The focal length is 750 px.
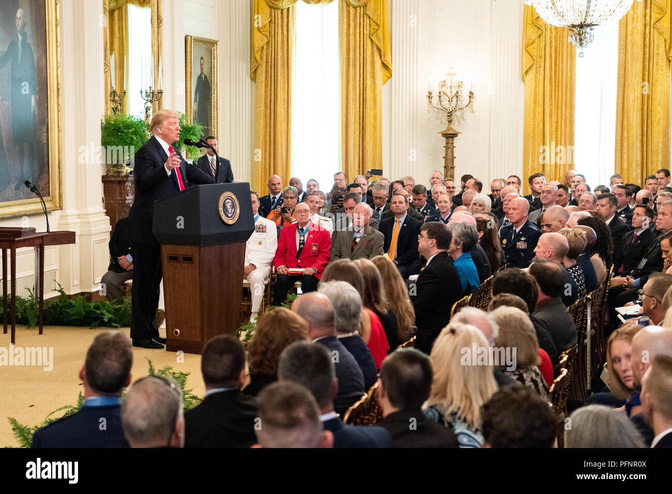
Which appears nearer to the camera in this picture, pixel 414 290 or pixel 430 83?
pixel 414 290

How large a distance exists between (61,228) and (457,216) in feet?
15.2

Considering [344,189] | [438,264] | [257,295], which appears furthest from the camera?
[344,189]

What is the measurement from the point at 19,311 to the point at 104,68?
12.9ft

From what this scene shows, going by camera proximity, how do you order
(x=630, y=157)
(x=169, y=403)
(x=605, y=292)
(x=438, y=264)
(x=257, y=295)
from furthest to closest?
(x=630, y=157)
(x=257, y=295)
(x=605, y=292)
(x=438, y=264)
(x=169, y=403)

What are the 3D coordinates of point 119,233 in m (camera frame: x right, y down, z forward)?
(-2.37, -0.15, 8.16)

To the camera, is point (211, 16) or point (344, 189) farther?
point (211, 16)

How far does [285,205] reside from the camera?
9.89 metres

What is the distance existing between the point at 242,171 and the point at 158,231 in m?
9.18

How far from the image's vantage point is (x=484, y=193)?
13.9 metres

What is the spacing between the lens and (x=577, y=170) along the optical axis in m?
13.6

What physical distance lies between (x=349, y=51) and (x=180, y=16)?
3.27m

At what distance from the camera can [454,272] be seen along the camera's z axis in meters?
5.25

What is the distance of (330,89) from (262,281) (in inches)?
283

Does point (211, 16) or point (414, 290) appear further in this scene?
point (211, 16)

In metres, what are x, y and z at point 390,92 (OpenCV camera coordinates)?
(1.03, -2.91, 14.08)

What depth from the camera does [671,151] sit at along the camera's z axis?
13.1 metres

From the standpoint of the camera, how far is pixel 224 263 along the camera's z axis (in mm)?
5629

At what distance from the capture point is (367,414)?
10.00 ft

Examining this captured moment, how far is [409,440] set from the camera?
2.49m

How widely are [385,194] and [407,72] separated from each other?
16.5ft

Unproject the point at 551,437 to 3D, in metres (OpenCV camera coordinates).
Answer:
(0.63, 0.55, 2.16)

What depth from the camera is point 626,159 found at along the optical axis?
13203 mm
